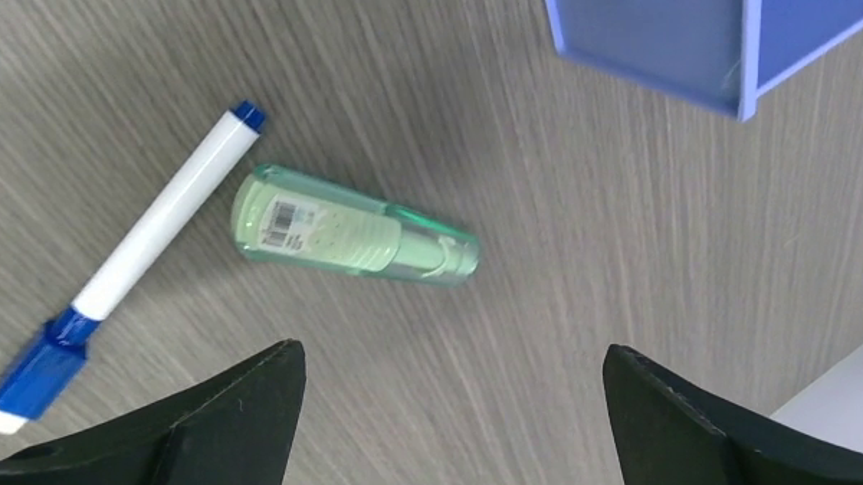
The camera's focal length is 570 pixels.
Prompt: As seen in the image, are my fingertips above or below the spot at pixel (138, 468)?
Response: Above.

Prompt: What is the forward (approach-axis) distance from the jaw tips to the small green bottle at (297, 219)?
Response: 3.4 centimetres.

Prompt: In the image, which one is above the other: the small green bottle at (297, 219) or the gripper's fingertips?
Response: The small green bottle at (297, 219).

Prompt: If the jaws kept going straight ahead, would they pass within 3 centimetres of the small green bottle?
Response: No.

